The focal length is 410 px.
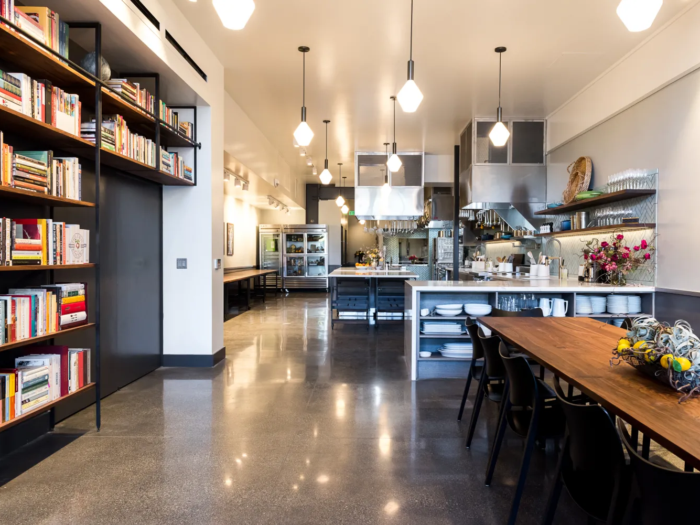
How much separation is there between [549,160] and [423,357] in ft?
13.8

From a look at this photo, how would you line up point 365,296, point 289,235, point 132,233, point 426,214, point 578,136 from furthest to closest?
point 289,235 > point 426,214 > point 365,296 > point 578,136 > point 132,233

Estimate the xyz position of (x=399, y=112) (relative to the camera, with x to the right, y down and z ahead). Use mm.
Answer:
(760, -2268, 6239)

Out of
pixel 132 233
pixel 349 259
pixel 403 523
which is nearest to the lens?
pixel 403 523

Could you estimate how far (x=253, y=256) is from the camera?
12.2 meters

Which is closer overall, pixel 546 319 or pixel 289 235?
pixel 546 319

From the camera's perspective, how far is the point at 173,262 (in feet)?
15.0

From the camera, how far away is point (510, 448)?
261 cm

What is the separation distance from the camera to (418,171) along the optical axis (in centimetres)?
818

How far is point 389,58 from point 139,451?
428 centimetres

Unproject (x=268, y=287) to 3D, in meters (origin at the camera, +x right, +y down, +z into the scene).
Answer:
(-2.43, 0.74, 12.48)

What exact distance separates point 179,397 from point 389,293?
3.96 m

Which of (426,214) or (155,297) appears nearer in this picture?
(155,297)

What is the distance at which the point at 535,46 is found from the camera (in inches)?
167

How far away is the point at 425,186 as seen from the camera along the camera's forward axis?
9761 mm

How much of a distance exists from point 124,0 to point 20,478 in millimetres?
3083

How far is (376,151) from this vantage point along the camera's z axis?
8360 mm

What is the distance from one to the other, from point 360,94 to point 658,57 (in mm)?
3335

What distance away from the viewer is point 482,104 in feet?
19.3

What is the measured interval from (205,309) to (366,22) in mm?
3302

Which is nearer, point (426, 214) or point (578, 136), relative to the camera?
point (578, 136)

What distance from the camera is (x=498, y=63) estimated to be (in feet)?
15.1

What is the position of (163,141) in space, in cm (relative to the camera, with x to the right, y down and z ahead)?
(-188, -123, 429)
